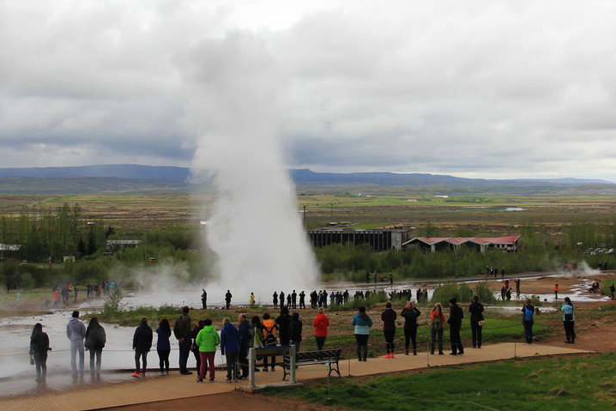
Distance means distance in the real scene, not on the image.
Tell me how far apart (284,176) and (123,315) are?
20951 mm

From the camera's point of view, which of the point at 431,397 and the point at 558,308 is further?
the point at 558,308

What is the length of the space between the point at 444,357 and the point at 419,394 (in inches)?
143

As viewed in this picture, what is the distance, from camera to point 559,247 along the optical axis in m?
79.5

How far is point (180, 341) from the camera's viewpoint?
49.0 feet

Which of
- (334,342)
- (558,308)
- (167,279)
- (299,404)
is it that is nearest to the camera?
(299,404)

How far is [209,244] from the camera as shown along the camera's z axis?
53.7 metres

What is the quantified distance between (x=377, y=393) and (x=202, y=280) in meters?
41.3

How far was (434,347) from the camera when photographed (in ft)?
60.4

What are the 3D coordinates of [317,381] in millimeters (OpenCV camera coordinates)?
(167, 3322, 14148)

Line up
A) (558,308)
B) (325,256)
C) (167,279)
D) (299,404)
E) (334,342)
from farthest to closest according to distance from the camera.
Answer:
(325,256), (167,279), (558,308), (334,342), (299,404)

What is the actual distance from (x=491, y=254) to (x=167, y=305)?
3890 cm

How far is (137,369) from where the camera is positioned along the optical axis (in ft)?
48.9

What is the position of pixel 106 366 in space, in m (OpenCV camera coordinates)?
(-4.30, 3.45, 15.82)

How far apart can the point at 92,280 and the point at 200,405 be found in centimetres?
4529

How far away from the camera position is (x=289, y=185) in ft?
174

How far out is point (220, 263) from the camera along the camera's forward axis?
51432 mm

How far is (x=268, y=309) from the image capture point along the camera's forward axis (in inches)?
1480

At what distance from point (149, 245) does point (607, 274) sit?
135 ft

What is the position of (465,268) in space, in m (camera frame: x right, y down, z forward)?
(13.16, 5.26, 63.54)

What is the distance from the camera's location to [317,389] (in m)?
13.4

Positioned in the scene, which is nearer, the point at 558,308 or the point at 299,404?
the point at 299,404

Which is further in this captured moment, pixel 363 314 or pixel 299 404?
pixel 363 314
